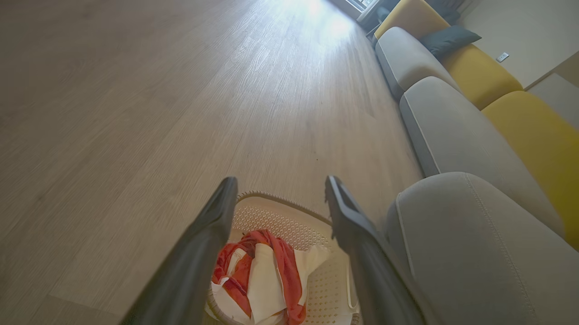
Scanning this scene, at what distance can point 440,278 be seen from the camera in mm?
524

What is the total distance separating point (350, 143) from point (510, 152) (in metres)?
0.897

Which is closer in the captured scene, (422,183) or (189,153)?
(189,153)

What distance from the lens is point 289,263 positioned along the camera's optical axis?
0.466 meters

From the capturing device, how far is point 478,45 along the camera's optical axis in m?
2.378

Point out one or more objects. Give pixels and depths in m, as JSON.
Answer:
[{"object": "dark pillow", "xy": [445, 38], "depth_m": 2.197}]

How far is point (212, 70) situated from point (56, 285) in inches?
29.74

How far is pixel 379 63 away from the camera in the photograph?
2.301m

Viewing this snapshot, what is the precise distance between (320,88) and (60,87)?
3.504ft

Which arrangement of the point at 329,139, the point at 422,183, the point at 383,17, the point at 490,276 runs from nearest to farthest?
the point at 490,276 < the point at 422,183 < the point at 329,139 < the point at 383,17

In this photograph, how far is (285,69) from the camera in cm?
117.5

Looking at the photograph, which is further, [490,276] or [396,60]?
[396,60]

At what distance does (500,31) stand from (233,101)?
10.048 feet

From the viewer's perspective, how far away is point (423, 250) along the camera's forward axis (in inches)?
23.35

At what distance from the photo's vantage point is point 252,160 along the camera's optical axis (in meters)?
0.698

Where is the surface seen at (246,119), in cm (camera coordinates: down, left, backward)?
(-12.8, 14.5, -79.5)

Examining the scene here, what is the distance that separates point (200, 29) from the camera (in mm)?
979

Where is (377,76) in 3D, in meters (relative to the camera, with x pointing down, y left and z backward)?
(-0.709, -0.814, -1.983)
